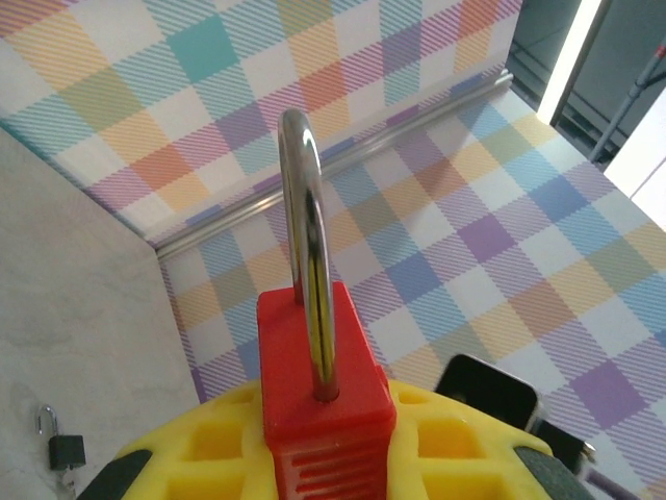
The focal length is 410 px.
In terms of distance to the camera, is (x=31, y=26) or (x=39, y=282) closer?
(x=39, y=282)

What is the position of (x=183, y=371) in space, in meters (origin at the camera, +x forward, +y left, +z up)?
(0.736, 0.259, -0.217)

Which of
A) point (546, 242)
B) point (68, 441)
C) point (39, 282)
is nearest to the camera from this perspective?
point (68, 441)

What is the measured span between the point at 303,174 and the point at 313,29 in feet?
2.394

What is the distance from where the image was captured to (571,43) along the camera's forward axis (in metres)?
2.106

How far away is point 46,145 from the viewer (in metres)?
0.641

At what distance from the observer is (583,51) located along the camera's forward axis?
2.082 m

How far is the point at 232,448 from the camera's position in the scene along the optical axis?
0.208 ft

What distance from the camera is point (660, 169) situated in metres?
2.062

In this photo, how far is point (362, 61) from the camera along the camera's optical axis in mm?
795

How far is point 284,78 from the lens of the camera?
74.8 centimetres

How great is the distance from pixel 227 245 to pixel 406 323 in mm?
447

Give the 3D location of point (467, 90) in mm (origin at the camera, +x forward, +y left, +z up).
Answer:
(996, -345, 395)

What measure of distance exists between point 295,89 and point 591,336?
0.719m

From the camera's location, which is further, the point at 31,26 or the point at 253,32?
the point at 253,32

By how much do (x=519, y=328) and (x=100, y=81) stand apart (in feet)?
2.711

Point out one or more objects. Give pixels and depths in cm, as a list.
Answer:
- pale table (73, 314): 50.6 cm
- black block (489, 391): 17.8 cm
- small black padlock (66, 451): 37.7 cm
- red padlock (328, 400): 7.1 cm
- plaid wall (437, 208): 90.7 cm

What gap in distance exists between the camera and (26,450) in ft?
1.146
